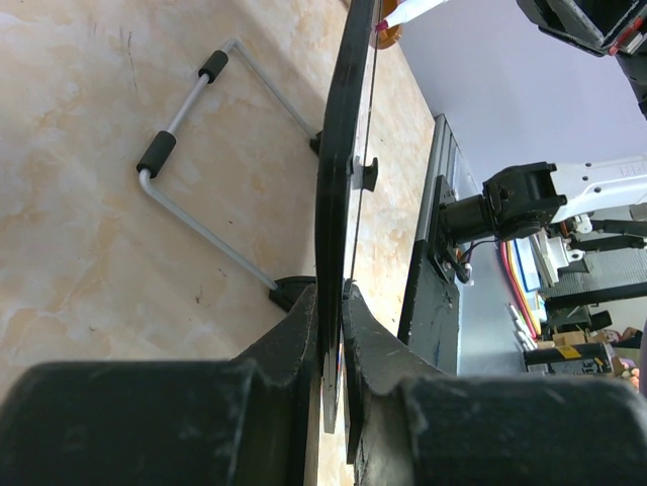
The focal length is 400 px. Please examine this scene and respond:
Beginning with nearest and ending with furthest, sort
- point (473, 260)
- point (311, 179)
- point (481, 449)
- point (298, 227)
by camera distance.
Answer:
point (481, 449) → point (298, 227) → point (311, 179) → point (473, 260)

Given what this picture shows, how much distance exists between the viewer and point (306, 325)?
0.10m

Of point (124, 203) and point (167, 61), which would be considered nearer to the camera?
point (124, 203)

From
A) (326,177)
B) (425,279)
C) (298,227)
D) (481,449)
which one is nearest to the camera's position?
(481,449)

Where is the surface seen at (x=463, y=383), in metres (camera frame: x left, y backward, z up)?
(-0.012, -0.034, -0.012)

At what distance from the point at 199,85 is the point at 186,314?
14.1 cm

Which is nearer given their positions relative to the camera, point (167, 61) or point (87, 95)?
point (87, 95)

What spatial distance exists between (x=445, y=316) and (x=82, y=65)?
44.3 cm

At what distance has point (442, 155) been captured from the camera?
0.68 metres

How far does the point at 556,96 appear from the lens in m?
0.71

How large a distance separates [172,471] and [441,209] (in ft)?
1.86

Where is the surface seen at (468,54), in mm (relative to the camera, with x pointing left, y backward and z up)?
(-251, -701, 339)

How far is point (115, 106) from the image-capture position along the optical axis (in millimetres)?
196

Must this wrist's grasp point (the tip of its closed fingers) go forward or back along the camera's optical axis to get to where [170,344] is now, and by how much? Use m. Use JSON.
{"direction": "forward", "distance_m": 0.039}

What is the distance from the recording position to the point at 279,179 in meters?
0.29

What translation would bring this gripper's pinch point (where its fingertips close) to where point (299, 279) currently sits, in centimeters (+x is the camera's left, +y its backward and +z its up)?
(2.0, -11.6, -0.5)

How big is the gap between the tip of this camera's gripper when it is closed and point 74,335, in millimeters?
104

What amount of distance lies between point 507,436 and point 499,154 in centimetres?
87.2

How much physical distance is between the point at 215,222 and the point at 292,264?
0.07 m

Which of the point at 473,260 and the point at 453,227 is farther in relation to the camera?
the point at 473,260

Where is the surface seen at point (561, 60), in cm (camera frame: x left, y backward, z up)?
(-40.1, -67.2, 31.5)

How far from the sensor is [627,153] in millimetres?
751

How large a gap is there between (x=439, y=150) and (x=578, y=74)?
0.918 ft

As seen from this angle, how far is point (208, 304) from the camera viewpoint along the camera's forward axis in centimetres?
21.3

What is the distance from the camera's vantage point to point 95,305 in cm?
16.5

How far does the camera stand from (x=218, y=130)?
25.3 centimetres

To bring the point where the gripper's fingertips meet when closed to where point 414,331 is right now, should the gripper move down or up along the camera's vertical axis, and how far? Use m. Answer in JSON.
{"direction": "down", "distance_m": 0.072}
